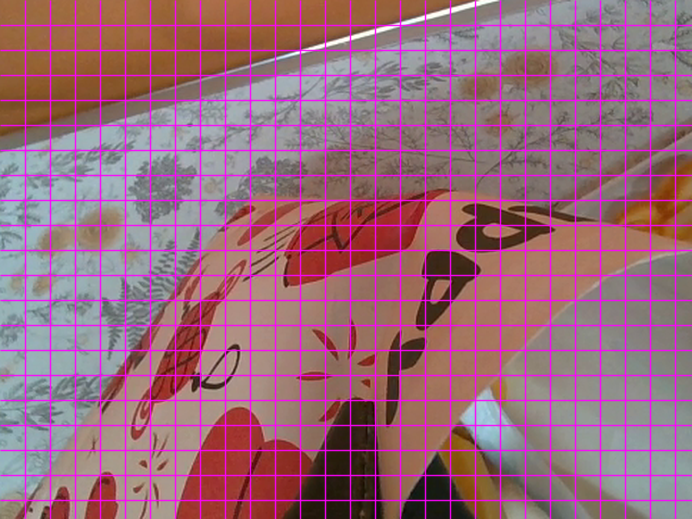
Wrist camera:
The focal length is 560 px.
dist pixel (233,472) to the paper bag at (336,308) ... 3.8 cm
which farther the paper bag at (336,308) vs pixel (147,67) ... Pixel (147,67)
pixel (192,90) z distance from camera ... 49.4 cm
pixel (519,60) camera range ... 41.3 cm
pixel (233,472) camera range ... 11.1 cm
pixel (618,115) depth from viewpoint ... 37.2 cm
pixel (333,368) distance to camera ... 11.1 cm
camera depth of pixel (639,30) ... 39.7 cm
